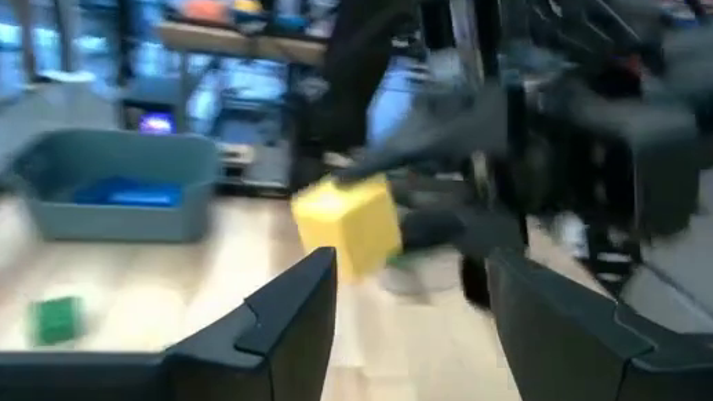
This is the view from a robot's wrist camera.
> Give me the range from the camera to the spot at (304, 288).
I'd estimate 8.1 centimeters.
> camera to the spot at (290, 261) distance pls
Somewhere near 50.9 centimeters.
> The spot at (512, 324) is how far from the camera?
I'd estimate 8.5 centimeters.
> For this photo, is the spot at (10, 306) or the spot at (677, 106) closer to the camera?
The spot at (677, 106) is closer to the camera.
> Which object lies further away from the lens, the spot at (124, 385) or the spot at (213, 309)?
The spot at (213, 309) is further.
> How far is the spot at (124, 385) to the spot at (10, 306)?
They're about 46.1 centimeters apart.
